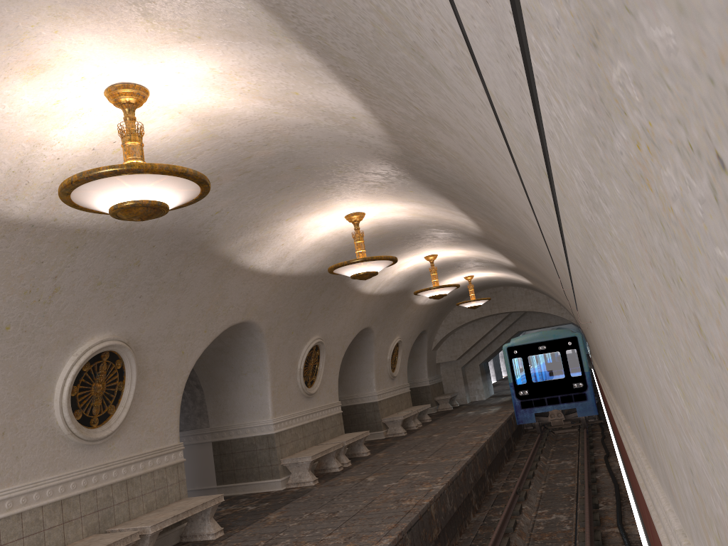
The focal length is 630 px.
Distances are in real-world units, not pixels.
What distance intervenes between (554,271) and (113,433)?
5304 mm

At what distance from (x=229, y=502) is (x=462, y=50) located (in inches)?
416

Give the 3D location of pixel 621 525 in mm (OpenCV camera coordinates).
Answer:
(3705, 3634, 9064)

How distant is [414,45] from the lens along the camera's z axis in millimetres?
1975

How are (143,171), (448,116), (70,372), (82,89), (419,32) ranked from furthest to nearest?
(70,372) > (82,89) > (143,171) > (448,116) > (419,32)

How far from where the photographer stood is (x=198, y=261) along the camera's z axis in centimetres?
792

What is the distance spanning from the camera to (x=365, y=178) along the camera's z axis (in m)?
7.18

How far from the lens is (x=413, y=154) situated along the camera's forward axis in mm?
5267

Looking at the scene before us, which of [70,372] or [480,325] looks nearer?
[70,372]

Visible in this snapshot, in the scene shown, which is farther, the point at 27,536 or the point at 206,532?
the point at 206,532

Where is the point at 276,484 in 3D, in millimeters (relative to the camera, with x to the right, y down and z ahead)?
(-1526, 3705, 11046)

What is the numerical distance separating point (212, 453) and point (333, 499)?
3121 millimetres

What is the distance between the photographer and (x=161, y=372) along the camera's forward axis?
8274mm

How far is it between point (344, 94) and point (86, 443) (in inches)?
201

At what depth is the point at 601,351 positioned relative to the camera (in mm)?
4543

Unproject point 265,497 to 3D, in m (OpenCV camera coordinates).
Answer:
(-1.64, 3.75, 10.53)

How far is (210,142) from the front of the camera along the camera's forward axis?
5662mm

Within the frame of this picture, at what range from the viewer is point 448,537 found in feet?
30.6

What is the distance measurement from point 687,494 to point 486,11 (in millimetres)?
990

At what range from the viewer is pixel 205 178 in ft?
14.4

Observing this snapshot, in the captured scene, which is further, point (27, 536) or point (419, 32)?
point (27, 536)

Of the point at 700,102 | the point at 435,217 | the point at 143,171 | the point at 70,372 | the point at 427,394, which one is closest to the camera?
the point at 700,102

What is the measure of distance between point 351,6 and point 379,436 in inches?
606
